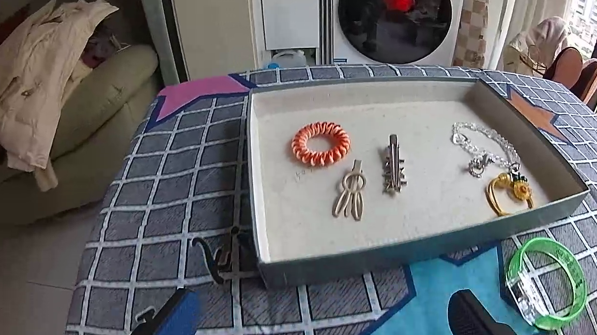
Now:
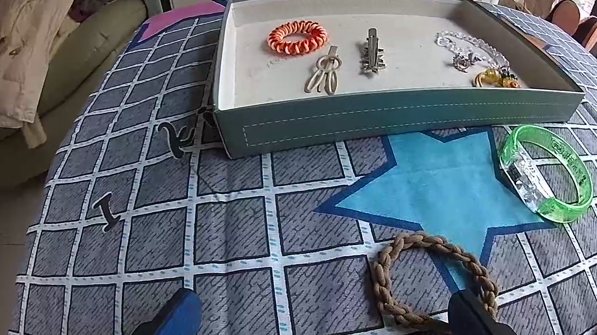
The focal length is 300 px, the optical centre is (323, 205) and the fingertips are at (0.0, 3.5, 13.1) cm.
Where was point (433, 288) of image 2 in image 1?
out of view
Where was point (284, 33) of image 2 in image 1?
[307, 137]
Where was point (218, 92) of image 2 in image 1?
[256, 232]
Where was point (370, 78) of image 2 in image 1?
[393, 197]
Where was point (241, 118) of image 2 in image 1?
[282, 267]
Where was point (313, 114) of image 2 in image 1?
[344, 260]
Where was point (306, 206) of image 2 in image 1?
out of view
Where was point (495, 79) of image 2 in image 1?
[507, 183]
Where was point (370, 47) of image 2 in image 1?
[392, 158]
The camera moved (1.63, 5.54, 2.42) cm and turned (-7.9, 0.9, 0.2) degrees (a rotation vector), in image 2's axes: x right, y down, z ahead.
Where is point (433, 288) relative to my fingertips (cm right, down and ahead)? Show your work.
Match in image 1: out of view, so can't triangulate
Estimated depth ~ 12.5 cm
Right of the camera ~ 5.0 cm
Down from the camera ~ 3.7 cm
Offset = (right, down, depth) - fingertips = (5.0, 3.7, 12.5) - (0.0, 3.5, 13.1) = (5.0, 0.2, -0.6) cm
Between the fingers? maybe
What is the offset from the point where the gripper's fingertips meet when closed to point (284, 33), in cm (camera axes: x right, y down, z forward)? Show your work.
Match in image 1: (307, 137)
Lens distortion: too large to triangulate
Estimated depth ~ 23.7 cm
Right of the camera ~ -3.5 cm
Down from the camera ~ -15.6 cm
Offset = (right, down, depth) - fingertips = (-3.5, -15.6, 23.7) - (0.0, 3.5, 13.1) = (-3.5, -19.1, 10.6) cm
Between the fingers? no
